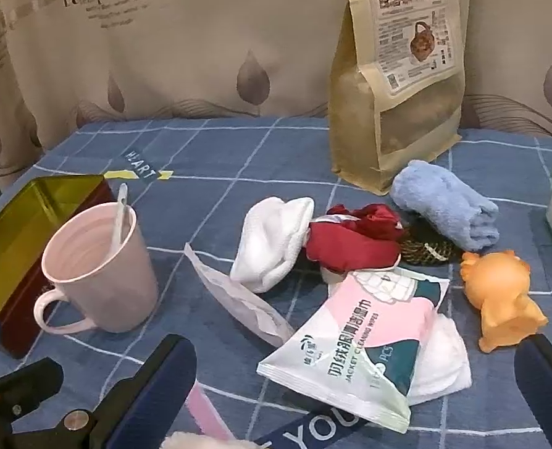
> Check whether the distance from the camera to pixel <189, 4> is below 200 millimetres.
No.
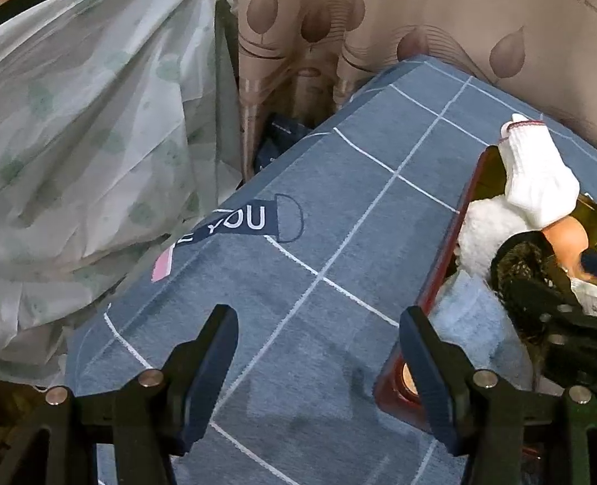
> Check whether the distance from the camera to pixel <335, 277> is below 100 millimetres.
No.
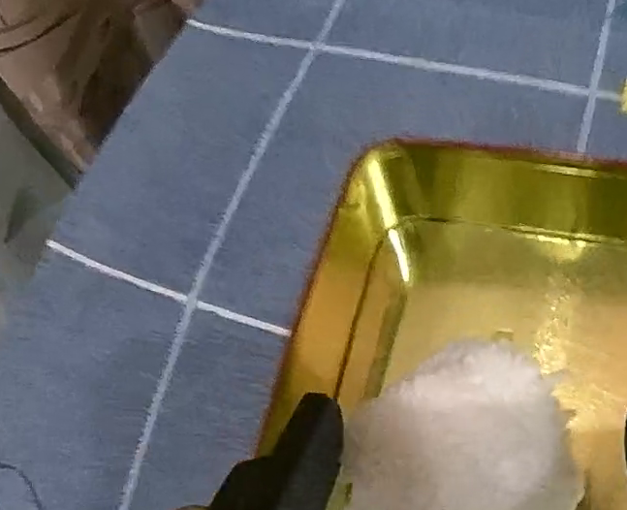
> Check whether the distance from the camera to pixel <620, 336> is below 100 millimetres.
No.
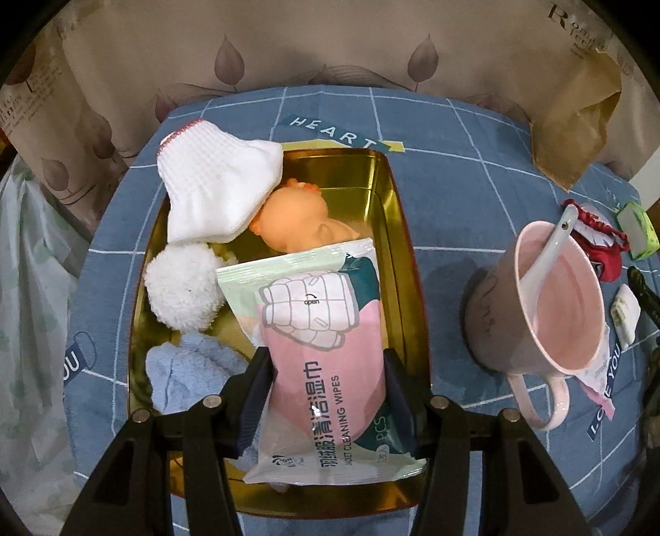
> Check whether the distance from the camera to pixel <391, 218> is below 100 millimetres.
No.
